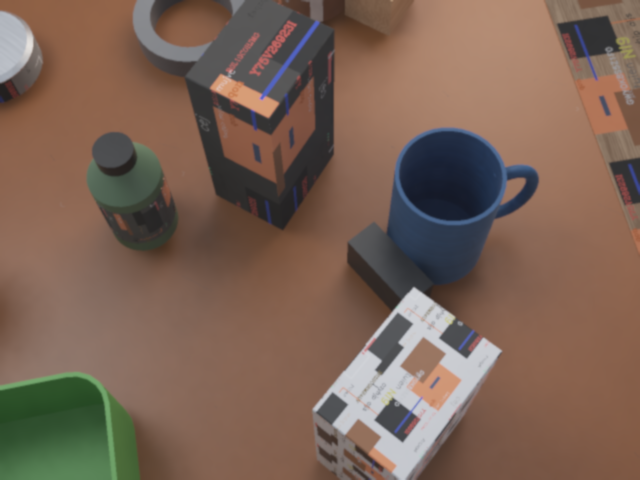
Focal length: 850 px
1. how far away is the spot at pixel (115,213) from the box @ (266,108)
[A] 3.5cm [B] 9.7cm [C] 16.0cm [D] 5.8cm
[C] 16.0cm
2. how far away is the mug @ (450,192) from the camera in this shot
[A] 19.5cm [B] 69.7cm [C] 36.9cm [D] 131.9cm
[B] 69.7cm
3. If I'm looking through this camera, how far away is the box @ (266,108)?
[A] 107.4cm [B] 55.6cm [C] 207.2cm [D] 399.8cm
[B] 55.6cm
